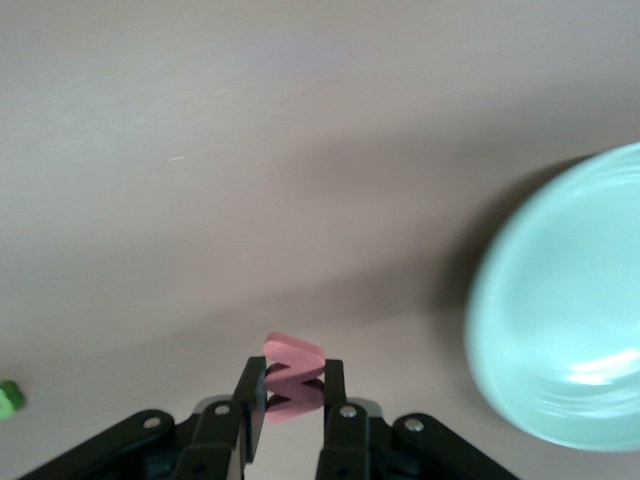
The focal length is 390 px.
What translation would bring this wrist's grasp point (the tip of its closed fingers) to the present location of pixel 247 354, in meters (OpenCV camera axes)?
(-0.038, 0.014, 0.088)

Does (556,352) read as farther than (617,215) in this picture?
Yes

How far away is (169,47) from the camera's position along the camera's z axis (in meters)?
0.199

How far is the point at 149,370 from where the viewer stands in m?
0.253

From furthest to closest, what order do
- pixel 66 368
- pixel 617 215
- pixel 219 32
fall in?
pixel 66 368
pixel 617 215
pixel 219 32

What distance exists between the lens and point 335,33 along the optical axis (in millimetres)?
199

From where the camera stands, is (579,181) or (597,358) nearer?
(579,181)

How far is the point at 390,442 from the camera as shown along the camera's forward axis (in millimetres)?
109

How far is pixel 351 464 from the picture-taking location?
88mm

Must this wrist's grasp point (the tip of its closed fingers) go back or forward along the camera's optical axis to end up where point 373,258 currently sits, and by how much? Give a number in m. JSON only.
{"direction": "forward", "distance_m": 0.072}

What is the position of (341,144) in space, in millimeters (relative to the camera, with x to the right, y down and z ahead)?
(11, -54, 216)

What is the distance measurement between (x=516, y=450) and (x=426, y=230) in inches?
7.35

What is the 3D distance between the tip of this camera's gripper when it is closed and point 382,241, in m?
0.102

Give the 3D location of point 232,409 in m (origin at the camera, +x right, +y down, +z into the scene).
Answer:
(-0.028, 0.051, 0.118)

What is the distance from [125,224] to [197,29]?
114 millimetres

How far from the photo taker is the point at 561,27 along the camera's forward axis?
202mm

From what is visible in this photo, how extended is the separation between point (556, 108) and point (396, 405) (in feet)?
0.691

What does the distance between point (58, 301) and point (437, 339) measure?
0.789 ft

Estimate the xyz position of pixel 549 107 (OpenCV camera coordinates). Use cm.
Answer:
(12.6, -7.5, 21.3)

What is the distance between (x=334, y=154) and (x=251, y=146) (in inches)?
1.82

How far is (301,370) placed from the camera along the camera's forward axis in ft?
0.490

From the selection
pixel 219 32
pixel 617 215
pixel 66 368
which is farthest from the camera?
pixel 66 368

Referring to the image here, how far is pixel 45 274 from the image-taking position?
23.1 centimetres

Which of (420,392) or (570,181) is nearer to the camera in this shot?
(570,181)

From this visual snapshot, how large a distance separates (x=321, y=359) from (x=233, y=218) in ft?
0.359

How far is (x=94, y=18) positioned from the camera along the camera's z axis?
0.194m

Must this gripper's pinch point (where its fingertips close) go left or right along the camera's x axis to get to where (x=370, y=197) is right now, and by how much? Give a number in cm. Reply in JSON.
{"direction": "right", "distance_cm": 3.9}
